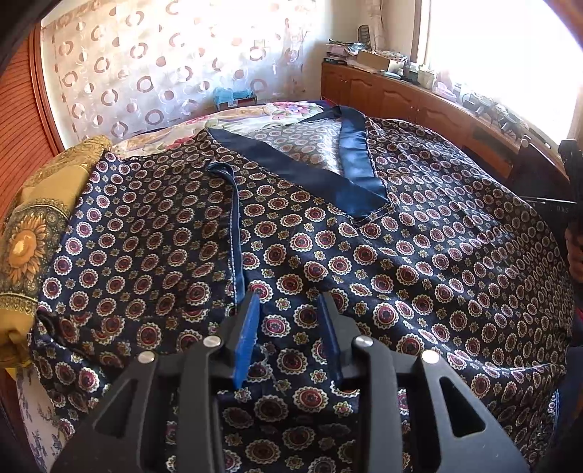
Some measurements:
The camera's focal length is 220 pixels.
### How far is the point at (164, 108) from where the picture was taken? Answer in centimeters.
Roughly 136.9 centimeters.

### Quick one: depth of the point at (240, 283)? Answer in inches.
Roughly 4.8 inches.

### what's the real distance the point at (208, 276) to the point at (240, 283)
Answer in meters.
Roughly 0.021 meters.

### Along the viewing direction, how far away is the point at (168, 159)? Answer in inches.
Roughly 9.0 inches.

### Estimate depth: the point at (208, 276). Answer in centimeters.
Roughly 12.6 centimeters.

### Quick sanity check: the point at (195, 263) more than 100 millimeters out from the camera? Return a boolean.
True

